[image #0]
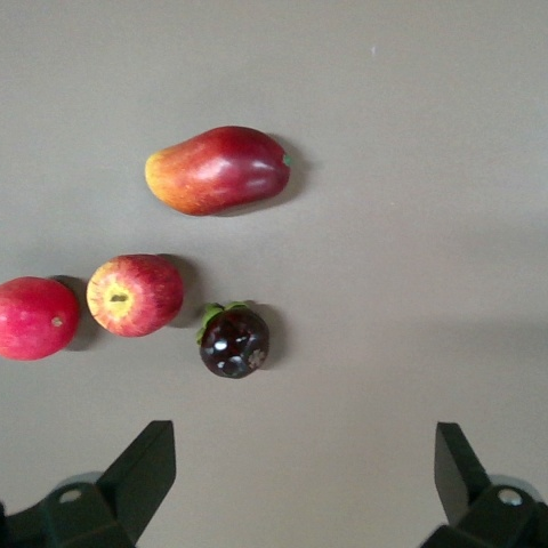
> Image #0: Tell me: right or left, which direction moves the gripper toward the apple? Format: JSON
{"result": "left"}
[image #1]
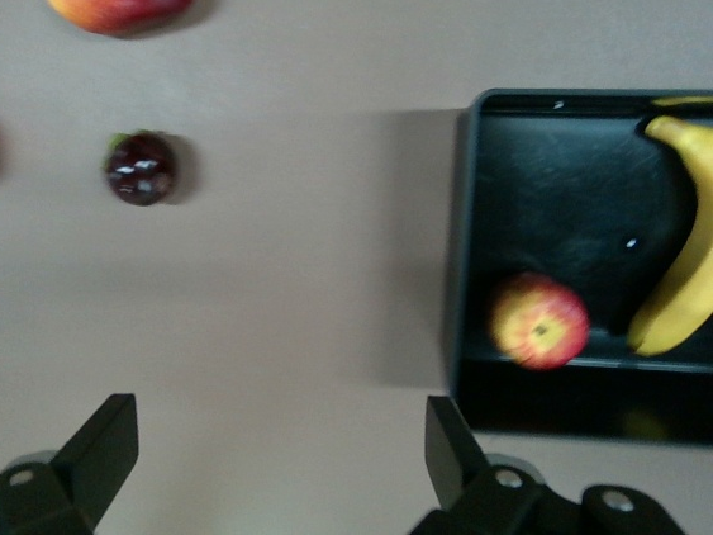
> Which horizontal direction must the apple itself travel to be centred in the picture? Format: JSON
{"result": "left"}
